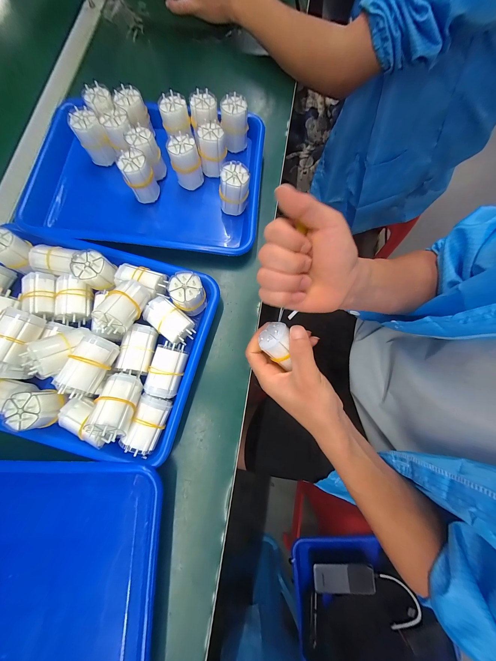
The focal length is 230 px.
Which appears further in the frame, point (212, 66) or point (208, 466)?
point (212, 66)

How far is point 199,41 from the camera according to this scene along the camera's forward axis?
43.7 centimetres

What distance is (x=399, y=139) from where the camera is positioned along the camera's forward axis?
0.505m

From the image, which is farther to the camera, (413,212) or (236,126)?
(413,212)

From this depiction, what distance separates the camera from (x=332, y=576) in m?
0.501

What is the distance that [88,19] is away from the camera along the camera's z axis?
457 mm

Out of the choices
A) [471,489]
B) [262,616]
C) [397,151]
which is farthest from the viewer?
[262,616]

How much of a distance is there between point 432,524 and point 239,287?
36.9cm

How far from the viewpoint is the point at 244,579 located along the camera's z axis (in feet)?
2.438

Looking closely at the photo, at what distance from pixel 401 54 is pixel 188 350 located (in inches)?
20.72

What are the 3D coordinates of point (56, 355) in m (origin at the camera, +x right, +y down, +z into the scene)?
(-0.202, 0.027, 0.242)

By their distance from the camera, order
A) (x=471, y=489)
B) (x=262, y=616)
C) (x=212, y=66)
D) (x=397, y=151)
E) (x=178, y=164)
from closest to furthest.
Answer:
(x=471, y=489)
(x=178, y=164)
(x=212, y=66)
(x=397, y=151)
(x=262, y=616)

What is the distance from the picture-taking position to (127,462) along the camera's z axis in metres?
0.256

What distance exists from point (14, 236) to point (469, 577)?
61.7 cm

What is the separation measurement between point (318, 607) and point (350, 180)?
104.7cm

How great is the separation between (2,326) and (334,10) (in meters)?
0.969

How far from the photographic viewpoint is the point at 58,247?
0.307 metres

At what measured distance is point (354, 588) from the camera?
493 millimetres

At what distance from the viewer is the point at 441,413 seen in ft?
0.830

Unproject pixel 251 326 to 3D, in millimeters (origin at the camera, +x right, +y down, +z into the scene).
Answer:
(6, -5, 322)

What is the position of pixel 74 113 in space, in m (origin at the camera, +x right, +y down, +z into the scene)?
(-0.235, -0.295, 0.313)

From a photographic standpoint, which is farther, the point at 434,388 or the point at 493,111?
the point at 493,111

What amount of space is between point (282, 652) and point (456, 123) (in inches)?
48.54
